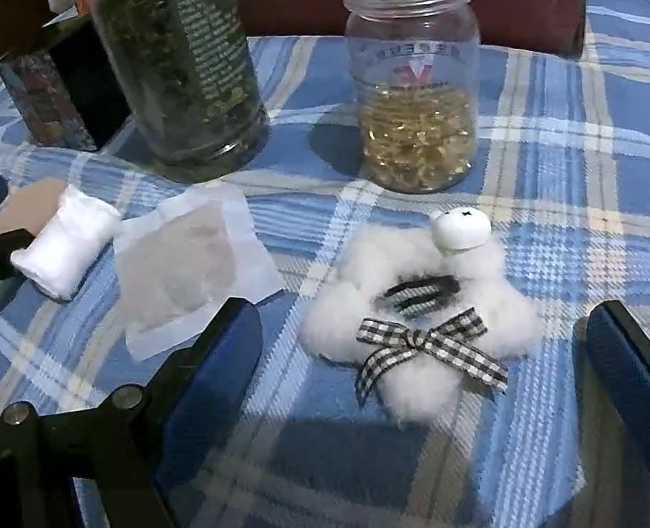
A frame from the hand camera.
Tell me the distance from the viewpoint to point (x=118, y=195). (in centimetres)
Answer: About 18 cm
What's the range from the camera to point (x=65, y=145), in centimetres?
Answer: About 23 cm
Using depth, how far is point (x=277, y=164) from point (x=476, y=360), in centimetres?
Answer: About 11 cm
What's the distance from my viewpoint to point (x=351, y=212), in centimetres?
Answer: About 15 cm
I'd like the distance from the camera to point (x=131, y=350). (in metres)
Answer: About 0.13 m
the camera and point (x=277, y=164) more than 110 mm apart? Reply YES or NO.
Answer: YES
